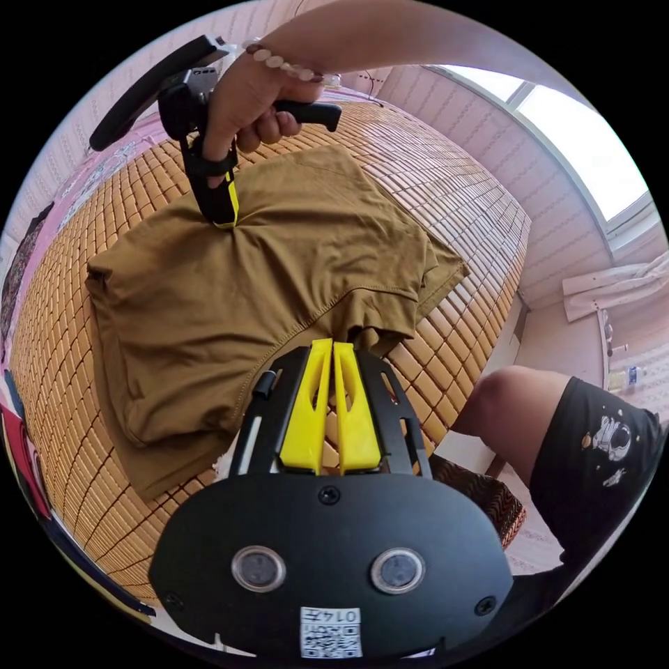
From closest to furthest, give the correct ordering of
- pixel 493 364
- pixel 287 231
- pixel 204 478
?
1. pixel 204 478
2. pixel 287 231
3. pixel 493 364

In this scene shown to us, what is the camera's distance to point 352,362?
10.4cm

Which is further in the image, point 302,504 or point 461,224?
point 461,224

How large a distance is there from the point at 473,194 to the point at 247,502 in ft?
2.08

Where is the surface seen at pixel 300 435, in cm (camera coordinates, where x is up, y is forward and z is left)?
(-3.5, 6.8, 1.4)

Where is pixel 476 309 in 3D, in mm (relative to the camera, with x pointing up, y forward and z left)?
(46, 237, -198)

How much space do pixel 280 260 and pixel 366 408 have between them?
0.512 ft

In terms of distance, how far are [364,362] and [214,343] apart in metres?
0.13

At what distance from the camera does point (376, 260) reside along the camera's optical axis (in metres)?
0.20

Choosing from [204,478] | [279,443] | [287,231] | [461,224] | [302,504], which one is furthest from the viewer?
[461,224]

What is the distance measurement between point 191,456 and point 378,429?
17.2 cm

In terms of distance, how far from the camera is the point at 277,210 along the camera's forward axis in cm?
19.4

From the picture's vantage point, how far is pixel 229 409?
14.2 cm

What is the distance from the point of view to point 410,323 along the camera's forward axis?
18.7cm

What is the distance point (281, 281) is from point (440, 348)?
0.601 feet

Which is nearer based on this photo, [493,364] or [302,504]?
[302,504]

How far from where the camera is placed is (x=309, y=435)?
6.8 cm

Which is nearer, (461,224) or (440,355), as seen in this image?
(440,355)

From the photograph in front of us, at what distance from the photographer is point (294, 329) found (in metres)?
0.17

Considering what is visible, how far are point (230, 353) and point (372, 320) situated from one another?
5.11 inches

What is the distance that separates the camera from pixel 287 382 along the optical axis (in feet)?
0.29

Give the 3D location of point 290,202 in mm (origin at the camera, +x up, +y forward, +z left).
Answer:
(172, 203, 58)

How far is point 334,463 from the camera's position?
159 millimetres
